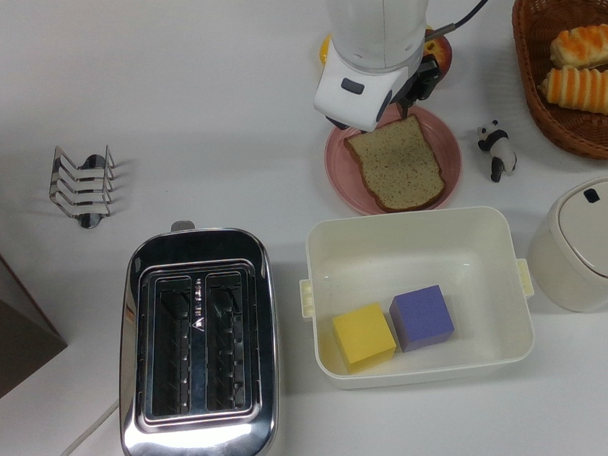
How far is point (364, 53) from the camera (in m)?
0.565
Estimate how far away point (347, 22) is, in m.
0.517
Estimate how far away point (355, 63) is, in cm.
58.1
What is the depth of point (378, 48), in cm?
54.7
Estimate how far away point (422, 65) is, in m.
0.716
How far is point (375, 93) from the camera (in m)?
0.593
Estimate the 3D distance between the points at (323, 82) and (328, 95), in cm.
1.2
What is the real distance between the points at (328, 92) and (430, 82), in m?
0.171
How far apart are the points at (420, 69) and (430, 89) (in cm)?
3.7
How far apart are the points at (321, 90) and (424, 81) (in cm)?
16.9
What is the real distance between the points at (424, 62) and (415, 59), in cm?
12.6
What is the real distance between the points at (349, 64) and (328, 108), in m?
0.045
